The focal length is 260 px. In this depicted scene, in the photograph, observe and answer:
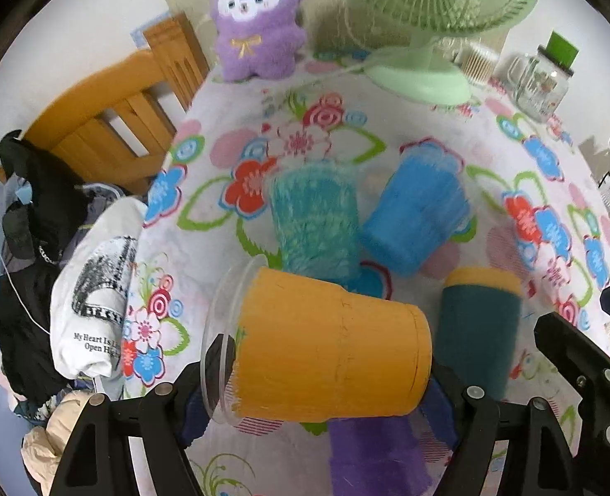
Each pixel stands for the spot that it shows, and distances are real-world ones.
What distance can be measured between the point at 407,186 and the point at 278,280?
120 millimetres

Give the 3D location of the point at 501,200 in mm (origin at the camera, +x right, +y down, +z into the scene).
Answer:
(213, -57, 215)

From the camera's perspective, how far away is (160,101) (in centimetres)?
43.3

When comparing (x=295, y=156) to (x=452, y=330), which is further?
(x=295, y=156)

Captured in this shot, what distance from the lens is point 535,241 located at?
194 mm

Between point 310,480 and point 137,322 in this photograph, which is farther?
point 137,322

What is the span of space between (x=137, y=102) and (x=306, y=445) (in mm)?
630

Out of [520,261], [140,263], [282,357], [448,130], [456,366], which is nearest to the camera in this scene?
[282,357]

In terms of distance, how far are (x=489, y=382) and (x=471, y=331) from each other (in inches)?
1.51

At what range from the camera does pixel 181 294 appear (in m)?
0.214

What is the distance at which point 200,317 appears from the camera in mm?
204

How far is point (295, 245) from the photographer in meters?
0.163

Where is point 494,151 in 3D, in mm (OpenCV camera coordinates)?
(238, -130, 242)

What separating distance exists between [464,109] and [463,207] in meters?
0.235

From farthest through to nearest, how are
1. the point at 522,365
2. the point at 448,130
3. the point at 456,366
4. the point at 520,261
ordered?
1. the point at 448,130
2. the point at 520,261
3. the point at 522,365
4. the point at 456,366

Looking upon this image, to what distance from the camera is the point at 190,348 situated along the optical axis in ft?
0.638

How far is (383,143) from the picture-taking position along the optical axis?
255 mm

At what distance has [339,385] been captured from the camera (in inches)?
2.96

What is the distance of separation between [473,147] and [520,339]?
0.736 feet

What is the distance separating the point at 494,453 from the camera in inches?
4.85

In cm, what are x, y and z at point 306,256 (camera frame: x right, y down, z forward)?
(0.1, 0.5, 16.0)

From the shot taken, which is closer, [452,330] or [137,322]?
[452,330]

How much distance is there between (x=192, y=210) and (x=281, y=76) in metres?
0.246
